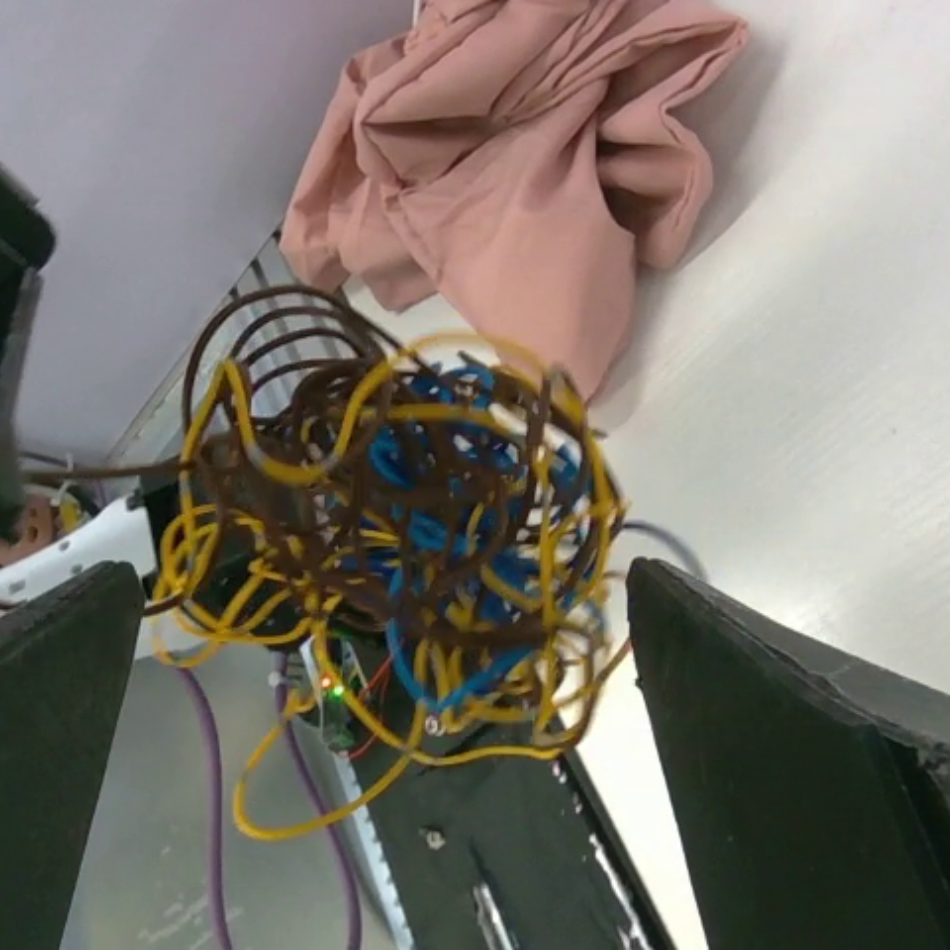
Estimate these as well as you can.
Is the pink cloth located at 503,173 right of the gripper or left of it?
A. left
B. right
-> B
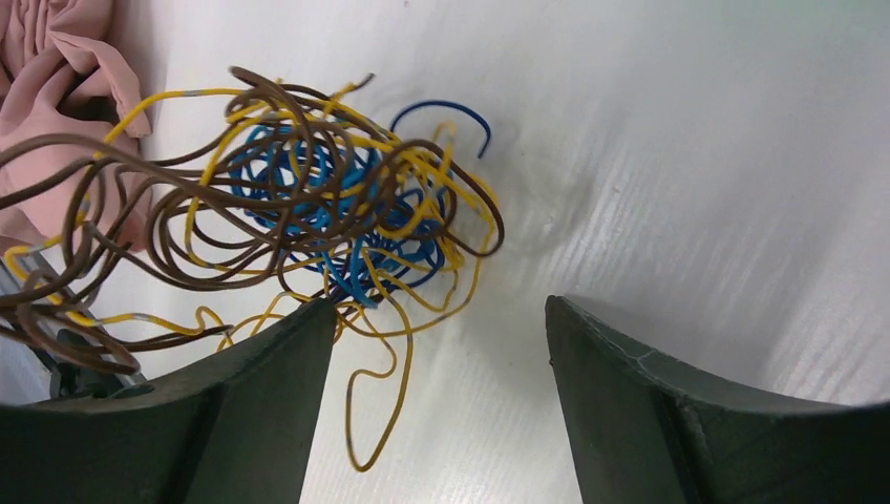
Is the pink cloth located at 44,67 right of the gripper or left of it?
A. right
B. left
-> B
